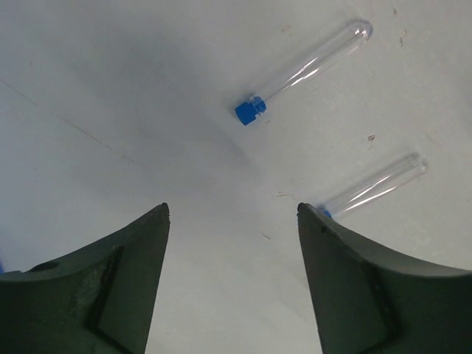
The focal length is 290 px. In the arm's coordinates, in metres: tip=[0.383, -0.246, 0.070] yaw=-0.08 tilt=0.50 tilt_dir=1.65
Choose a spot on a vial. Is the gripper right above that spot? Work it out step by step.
Vial: at (348, 40)
Going straight down, the gripper lands at: (242, 174)
Offset right in the picture: about 0.061 m
Offset up in the picture: about 0.084 m
Picture right, in the arm's axes = (cos(yaw), sin(yaw)) = (cos(-0.08), sin(-0.08)) = (0.997, -0.080)
Picture up, in the arm's axes = (-sin(yaw), cos(yaw)) = (0.080, 0.997)
Move = offset right * picture right + offset up * picture up = 0.061 * (0.997, -0.080) + 0.084 * (0.080, 0.997) = (0.068, 0.079) m
New position = tip + move = (0.383, -0.246) + (0.068, 0.079) = (0.451, -0.167) m
Distance to move = sqrt(0.068^2 + 0.079^2) = 0.104 m
Lined up (within 0.02 m)? 0.104 >= 0.02, so no
